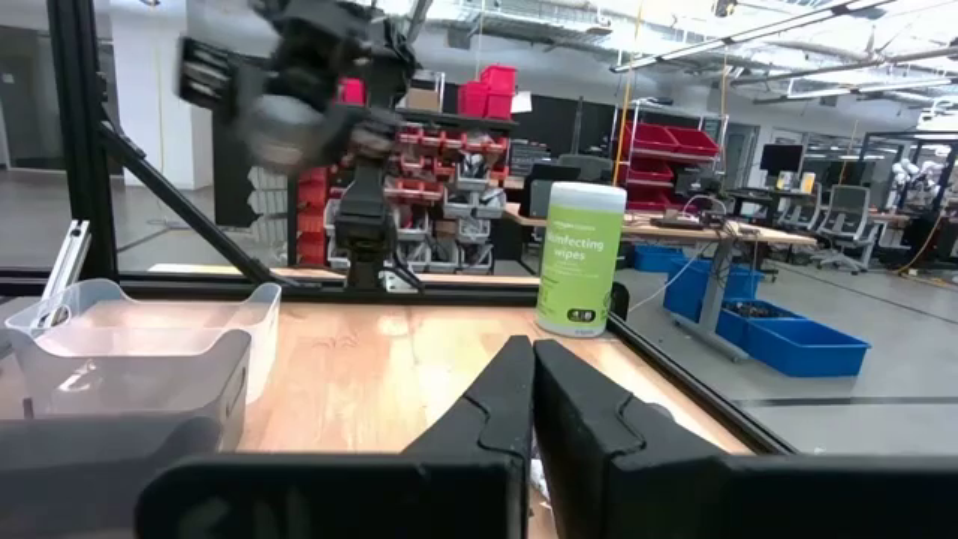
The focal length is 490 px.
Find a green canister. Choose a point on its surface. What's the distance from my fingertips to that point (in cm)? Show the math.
Where the fingertips would meet: at (528, 355), depth ≈ 10.9 cm
Green canister: at (587, 204), depth ≈ 65.5 cm
Forward = object depth − fingertip depth = 65.5 − 10.9 = 54.6 cm
Right of the fingertips ≈ 13.3 cm
Down from the fingertips ≈ -11.1 cm
Total distance = √(forward² + right² + down²) = √(54.6² + 13.3² + (-11.1)²) = 57.3 cm
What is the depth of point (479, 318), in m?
0.743
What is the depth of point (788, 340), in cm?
255.5
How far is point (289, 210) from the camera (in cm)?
252.2
